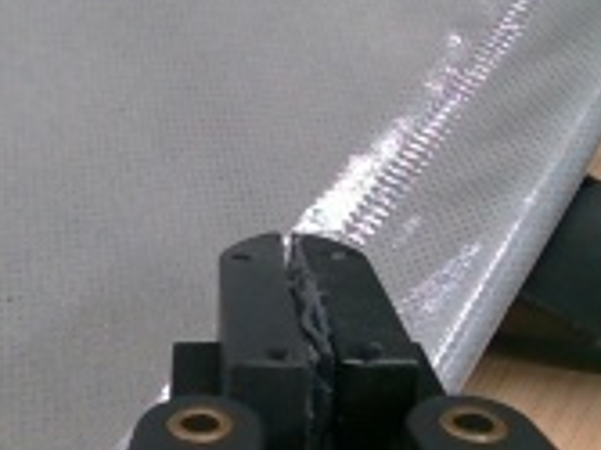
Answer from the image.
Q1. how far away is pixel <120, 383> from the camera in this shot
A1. 16.3 cm

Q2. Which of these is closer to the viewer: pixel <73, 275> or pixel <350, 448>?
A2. pixel <350, 448>

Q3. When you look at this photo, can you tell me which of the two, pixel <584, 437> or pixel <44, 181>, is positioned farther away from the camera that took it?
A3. pixel <584, 437>

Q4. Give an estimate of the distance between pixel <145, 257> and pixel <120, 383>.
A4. 3.1 cm

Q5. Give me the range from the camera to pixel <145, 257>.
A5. 17.8 cm

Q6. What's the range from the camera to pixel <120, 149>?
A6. 19.1 cm

